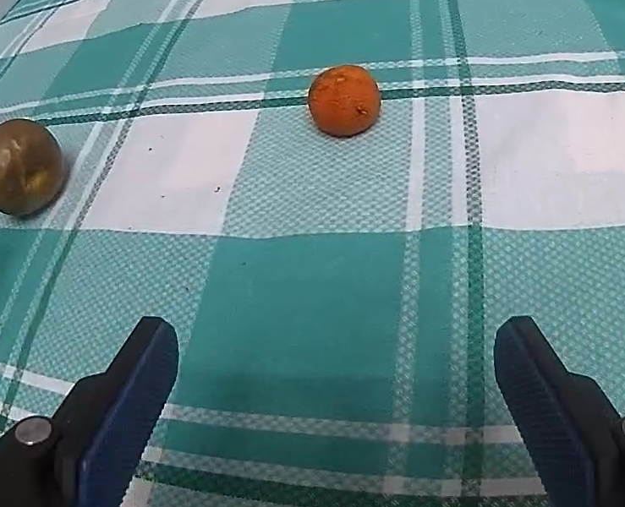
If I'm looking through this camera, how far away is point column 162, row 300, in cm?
Close to 19.4cm.

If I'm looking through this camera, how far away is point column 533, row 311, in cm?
Close to 15.9cm.

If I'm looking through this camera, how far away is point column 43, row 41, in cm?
Close to 36.2cm.

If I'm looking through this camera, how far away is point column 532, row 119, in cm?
Close to 20.3cm.

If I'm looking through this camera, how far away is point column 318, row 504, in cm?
Close to 14.1cm.

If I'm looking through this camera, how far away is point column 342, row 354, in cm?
Close to 16.7cm.

